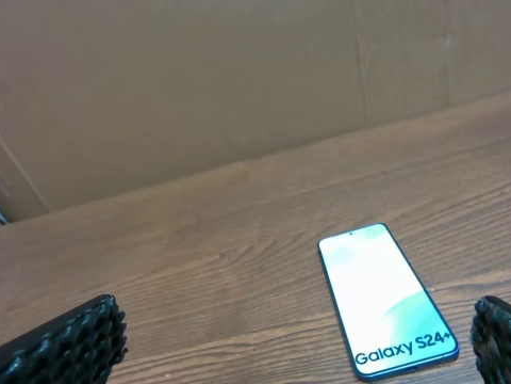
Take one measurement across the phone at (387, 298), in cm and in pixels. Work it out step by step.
Actual span ≈ 7.4 cm
Opposite edges: (338, 313), (424, 288)
Apparent span = √((424 − 338)² + (313 − 288)²) = 90 px
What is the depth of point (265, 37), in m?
0.543
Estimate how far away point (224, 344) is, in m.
0.297
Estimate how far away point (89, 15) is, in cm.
52.3
